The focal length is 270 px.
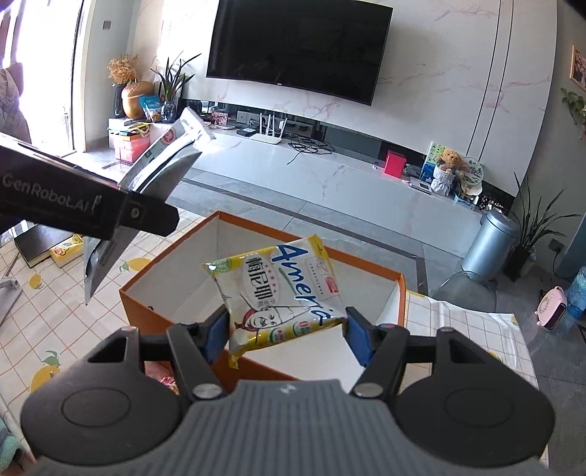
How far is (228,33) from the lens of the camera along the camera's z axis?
4.758ft

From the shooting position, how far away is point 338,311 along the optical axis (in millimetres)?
129

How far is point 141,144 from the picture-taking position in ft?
6.07

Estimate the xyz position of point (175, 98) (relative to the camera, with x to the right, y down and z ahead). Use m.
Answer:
(-0.930, -1.201, 1.856)

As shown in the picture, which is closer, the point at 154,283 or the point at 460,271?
the point at 154,283

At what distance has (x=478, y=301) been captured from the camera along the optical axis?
1.20 m

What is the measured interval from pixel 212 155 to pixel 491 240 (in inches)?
73.47

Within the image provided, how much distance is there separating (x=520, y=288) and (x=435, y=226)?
80.8cm

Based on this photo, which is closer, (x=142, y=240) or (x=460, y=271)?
(x=142, y=240)

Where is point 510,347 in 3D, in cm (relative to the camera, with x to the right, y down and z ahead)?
(47.0, 21.5, 41.4)

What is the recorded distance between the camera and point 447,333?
0.08 metres

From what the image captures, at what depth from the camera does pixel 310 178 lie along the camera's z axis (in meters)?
1.67

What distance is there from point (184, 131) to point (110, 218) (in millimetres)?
86

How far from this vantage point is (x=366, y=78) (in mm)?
1366

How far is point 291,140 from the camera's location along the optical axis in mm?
1794

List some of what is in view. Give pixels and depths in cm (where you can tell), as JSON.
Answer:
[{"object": "open orange box", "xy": [146, 314], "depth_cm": 24.8}, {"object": "red snack packet", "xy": [164, 381]}, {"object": "white checked cloth", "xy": [73, 329], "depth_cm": 30.0}]

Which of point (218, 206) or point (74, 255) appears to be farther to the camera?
point (218, 206)

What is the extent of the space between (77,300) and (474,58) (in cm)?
208.1
